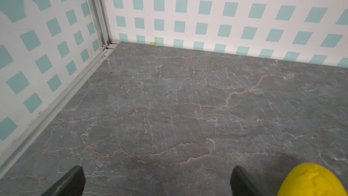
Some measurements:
**Question:** Side of the yellow fruit at pixel (313, 195) with respect to the end effector: left or right?
**Answer:** right

**Question:** From where this photo was taken, how far away is the yellow fruit at pixel (313, 195)? A rough figure will do.
**Answer:** 0.14 m

**Question:** What vertical jog, in the gripper frame, puts the fingertips in line with the yellow fruit at pixel (313, 195)? A rough figure will do.
**Answer:** 0.06 m down

